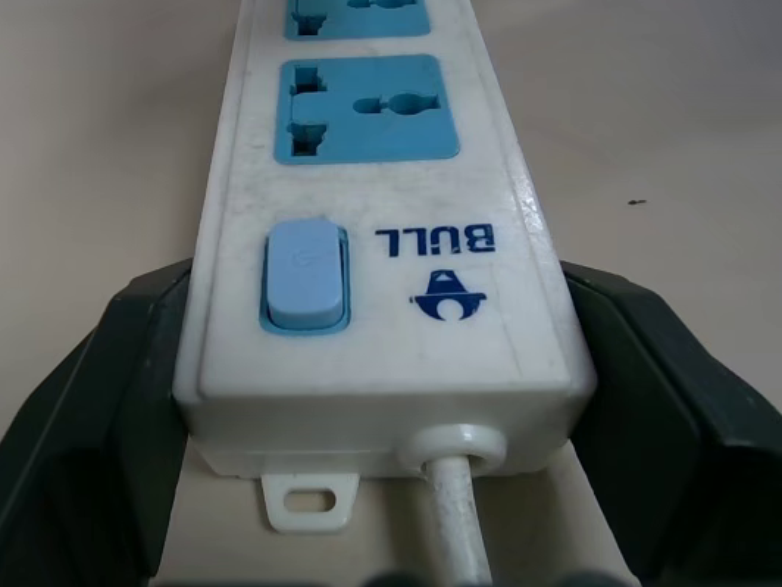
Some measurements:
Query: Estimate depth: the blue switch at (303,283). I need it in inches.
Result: Approx. 3.0 inches
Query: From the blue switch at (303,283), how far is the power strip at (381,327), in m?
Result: Approx. 0.012 meters
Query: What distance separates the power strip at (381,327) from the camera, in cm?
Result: Approx. 7.6 centimeters
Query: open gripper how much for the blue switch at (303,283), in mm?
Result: Approx. 10 millimeters
